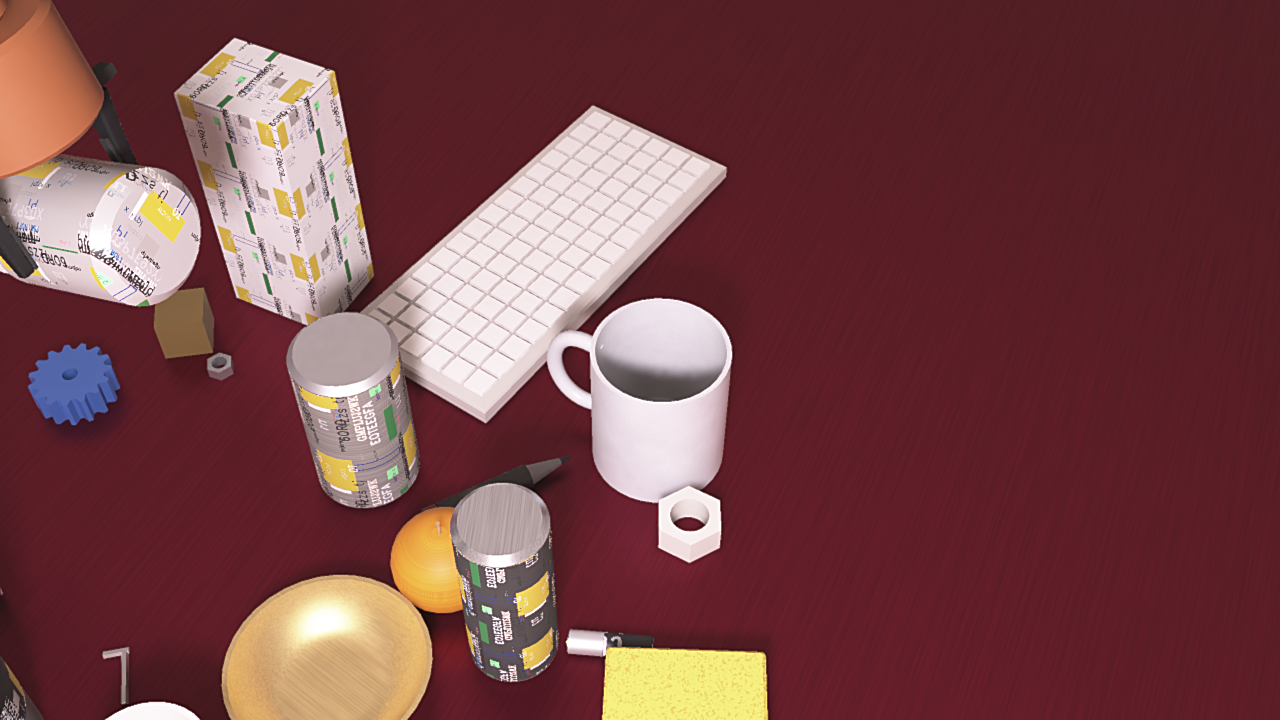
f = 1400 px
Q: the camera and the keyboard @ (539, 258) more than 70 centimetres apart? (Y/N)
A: Y
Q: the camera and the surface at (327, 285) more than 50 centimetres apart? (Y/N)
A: Y
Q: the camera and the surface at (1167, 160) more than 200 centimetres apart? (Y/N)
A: N
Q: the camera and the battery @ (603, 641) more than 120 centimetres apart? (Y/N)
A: N
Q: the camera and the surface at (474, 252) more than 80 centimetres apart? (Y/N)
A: Y
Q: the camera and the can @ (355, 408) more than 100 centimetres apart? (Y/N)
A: N
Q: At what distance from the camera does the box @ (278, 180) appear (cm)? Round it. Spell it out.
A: eighty-nine centimetres
